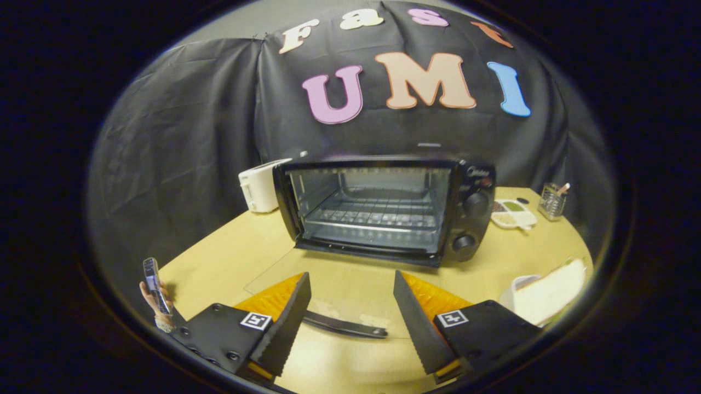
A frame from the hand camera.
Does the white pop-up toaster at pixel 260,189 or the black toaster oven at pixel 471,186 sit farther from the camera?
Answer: the white pop-up toaster
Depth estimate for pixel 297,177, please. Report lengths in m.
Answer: about 0.306 metres
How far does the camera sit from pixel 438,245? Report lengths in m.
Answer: about 0.257 metres
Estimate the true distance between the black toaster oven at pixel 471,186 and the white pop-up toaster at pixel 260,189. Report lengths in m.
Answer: about 0.567 metres
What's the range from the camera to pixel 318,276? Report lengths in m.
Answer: about 0.285 metres
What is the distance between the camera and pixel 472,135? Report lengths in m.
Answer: about 0.523 metres
